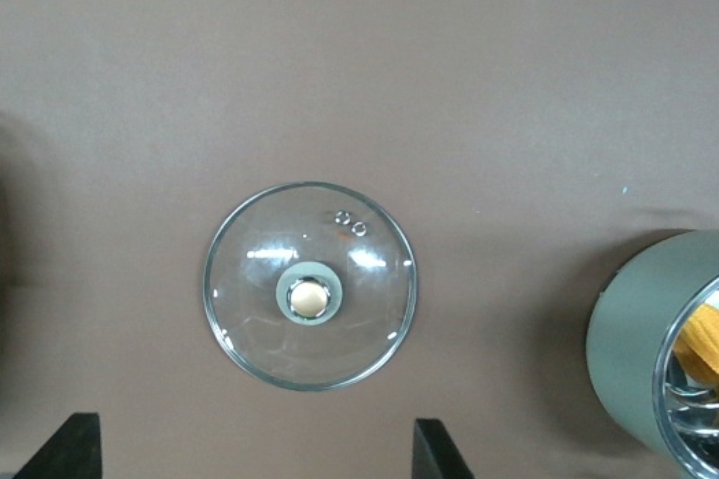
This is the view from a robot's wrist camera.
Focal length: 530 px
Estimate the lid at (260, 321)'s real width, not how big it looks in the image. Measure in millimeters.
242 mm

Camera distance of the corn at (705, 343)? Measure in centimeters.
52.3 cm

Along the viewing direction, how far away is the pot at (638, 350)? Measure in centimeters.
49.5 cm

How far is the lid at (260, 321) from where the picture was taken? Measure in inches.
24.1 in

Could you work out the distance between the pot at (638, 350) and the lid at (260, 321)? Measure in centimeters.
38.1 cm

